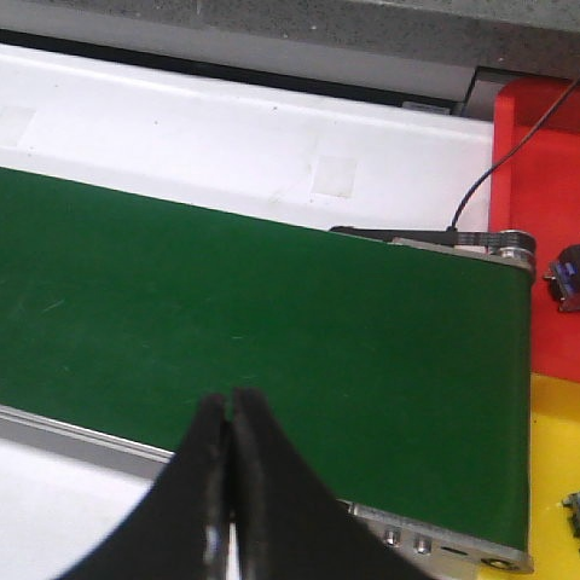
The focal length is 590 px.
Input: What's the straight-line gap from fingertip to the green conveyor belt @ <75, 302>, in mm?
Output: 233 mm
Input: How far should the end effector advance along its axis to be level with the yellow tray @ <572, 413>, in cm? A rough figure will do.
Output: 21 cm
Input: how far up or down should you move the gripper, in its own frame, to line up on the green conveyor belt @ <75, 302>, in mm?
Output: 60 mm down
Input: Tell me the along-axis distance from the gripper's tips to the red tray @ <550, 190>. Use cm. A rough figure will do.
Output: 35 cm
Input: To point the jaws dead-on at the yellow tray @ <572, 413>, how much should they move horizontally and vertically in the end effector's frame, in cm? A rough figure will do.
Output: 20 cm to the right / 13 cm down
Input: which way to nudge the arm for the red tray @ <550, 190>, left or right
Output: Right
